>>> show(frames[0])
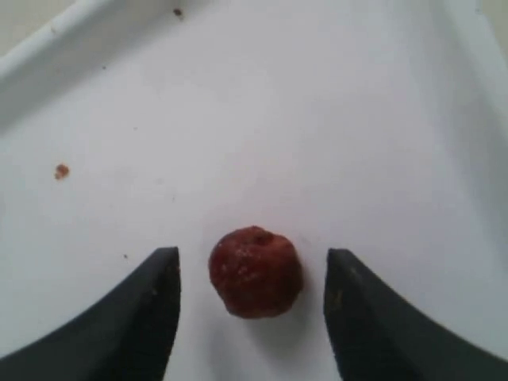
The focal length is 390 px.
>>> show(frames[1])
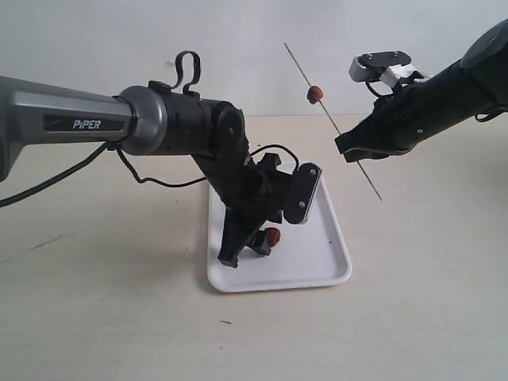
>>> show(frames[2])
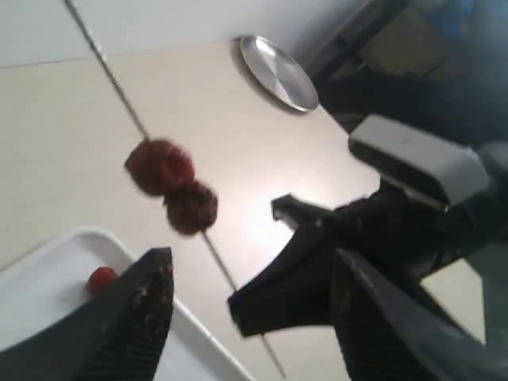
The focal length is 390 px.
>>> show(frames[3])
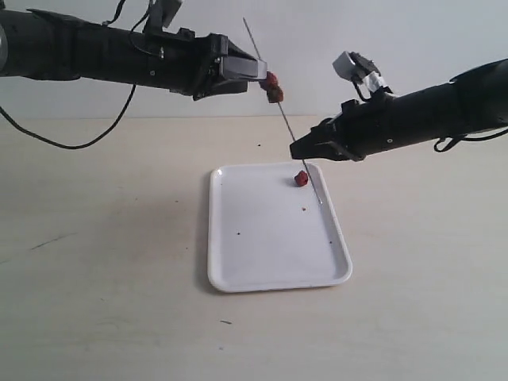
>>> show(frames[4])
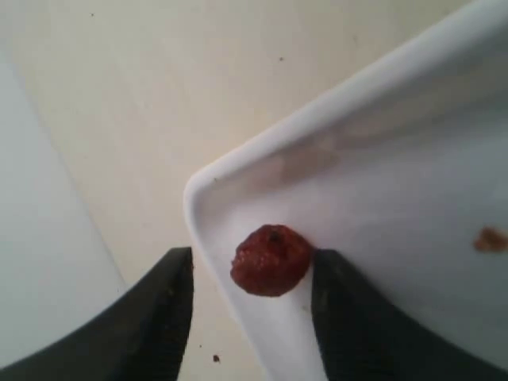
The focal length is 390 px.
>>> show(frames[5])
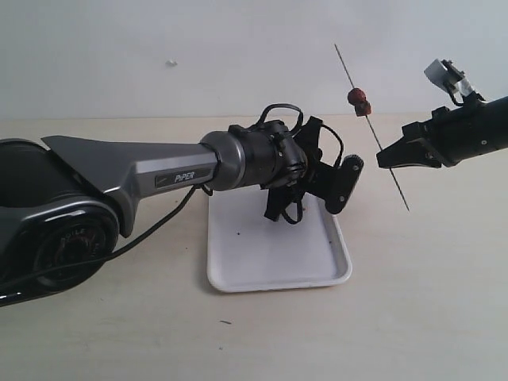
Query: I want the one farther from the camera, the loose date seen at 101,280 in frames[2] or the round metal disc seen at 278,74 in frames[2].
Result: The round metal disc
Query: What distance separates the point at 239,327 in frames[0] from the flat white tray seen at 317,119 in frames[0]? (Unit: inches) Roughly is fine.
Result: 3 in
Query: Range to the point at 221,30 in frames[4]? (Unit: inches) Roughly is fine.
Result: 5 in
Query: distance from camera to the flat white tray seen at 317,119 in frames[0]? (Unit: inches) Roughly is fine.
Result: 5 in
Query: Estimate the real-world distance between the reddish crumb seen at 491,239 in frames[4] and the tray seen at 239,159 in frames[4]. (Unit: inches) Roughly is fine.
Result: 3 in
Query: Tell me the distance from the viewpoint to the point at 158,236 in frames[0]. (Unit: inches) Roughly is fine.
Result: 6 in
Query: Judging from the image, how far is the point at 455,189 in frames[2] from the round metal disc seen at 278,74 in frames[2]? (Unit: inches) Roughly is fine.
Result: 27 in
